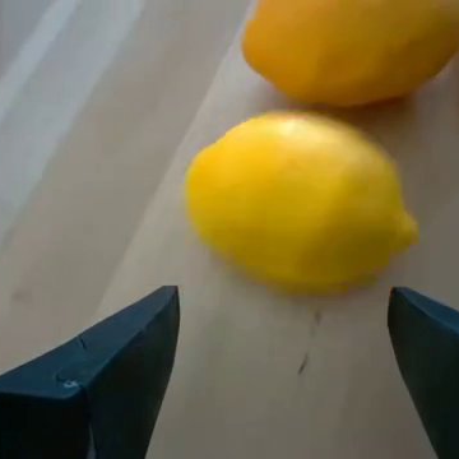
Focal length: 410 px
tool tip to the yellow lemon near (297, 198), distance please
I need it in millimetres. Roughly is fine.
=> 29 mm.
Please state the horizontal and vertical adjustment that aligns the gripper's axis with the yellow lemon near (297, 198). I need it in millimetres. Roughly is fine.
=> Right 3 mm and up 26 mm.
